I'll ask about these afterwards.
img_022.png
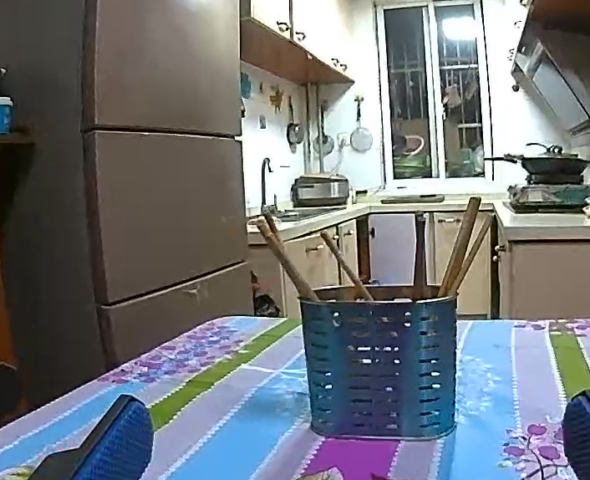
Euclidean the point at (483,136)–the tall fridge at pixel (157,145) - 291 centimeters.
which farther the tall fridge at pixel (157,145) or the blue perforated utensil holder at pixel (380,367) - The tall fridge.
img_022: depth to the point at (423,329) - 45 centimeters.
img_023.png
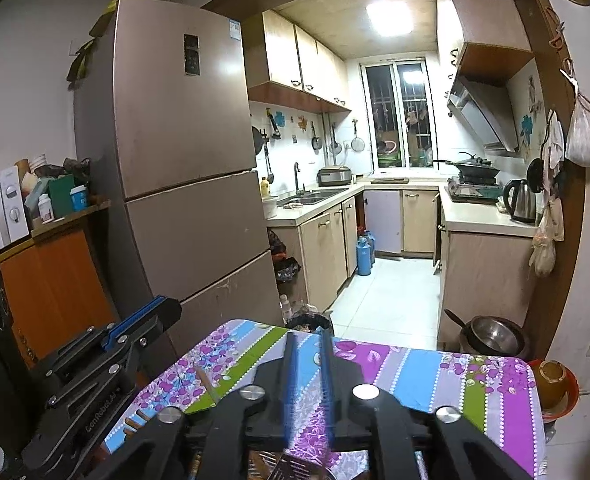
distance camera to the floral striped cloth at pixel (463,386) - 37 centimeters.
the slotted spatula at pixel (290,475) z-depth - 22 centimeters.
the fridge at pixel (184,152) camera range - 77 centimeters.
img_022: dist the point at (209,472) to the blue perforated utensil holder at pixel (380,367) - 19 centimeters.
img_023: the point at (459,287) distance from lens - 118 centimeters.
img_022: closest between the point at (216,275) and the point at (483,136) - The point at (216,275).
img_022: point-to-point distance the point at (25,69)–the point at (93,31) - 25 centimeters.
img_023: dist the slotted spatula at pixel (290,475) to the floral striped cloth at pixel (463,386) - 34 centimeters.
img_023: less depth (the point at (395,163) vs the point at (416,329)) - The point at (416,329).
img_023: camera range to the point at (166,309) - 16 centimeters.
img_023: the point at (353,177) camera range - 311 centimeters.
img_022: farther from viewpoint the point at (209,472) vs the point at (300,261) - The point at (300,261).
